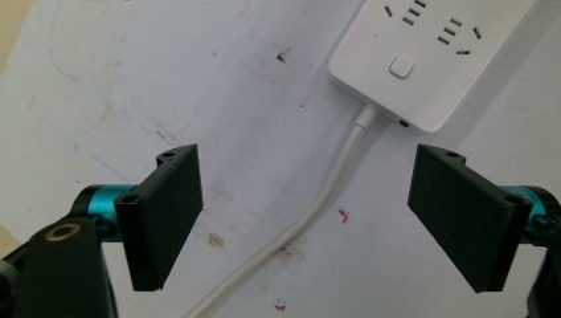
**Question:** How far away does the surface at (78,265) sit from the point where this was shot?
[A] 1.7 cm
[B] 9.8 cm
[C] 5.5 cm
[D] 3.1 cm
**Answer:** C

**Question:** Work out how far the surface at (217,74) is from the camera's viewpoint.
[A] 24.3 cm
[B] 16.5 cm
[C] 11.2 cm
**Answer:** A

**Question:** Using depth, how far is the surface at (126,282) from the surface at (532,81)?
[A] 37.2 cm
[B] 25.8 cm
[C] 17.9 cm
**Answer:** A

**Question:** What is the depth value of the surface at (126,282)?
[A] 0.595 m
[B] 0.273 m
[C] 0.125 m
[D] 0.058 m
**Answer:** B

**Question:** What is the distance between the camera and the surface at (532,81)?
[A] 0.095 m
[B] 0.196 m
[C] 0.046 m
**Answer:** B

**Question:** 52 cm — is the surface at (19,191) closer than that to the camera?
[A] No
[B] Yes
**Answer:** B

